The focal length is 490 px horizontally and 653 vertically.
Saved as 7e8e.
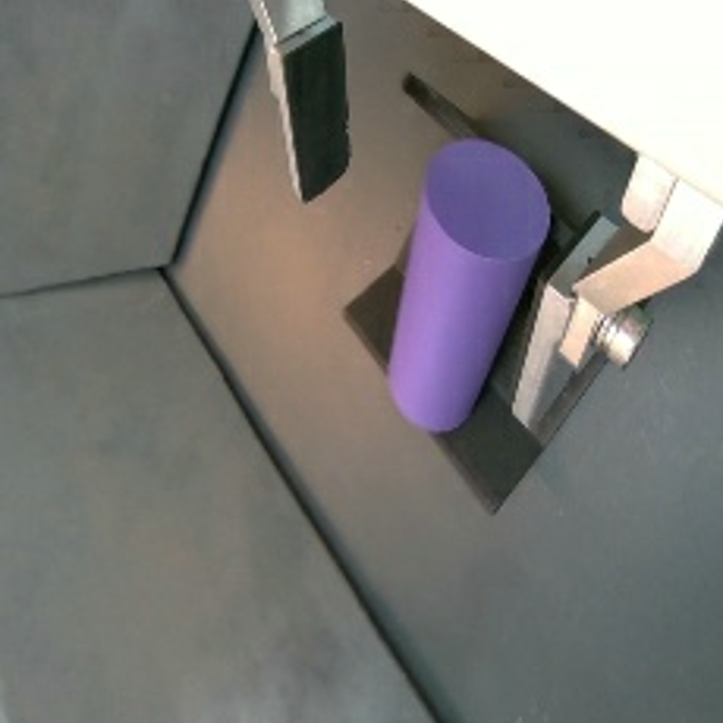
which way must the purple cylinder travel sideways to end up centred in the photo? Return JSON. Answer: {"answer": "left"}
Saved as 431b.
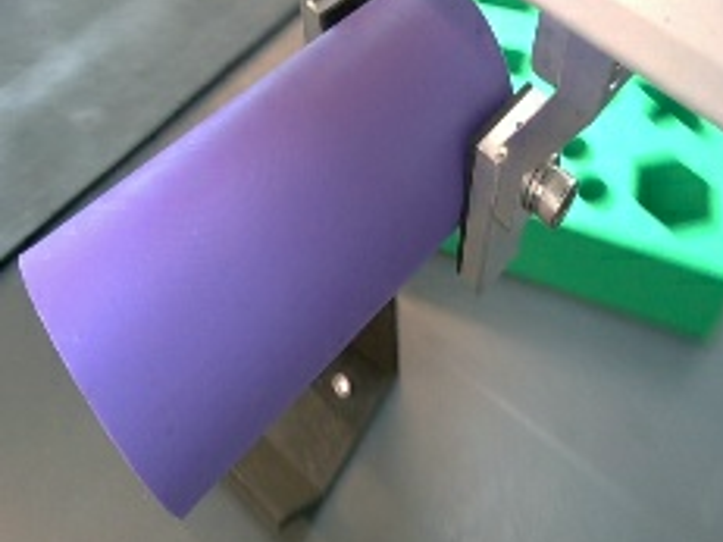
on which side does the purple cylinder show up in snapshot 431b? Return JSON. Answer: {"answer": "left"}
